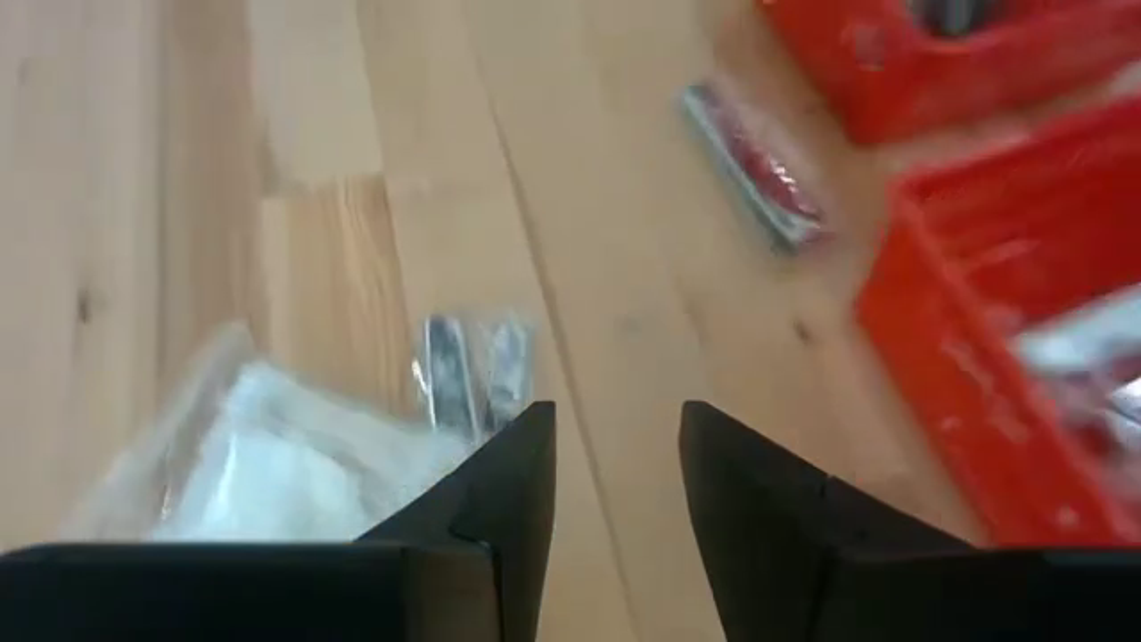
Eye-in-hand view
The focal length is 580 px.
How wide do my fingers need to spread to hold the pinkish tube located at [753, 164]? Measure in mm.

17mm.

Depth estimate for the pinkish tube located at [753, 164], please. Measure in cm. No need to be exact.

20cm.

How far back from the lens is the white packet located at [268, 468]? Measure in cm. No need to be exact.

16cm.

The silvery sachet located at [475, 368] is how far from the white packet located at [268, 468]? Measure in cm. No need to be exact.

6cm.

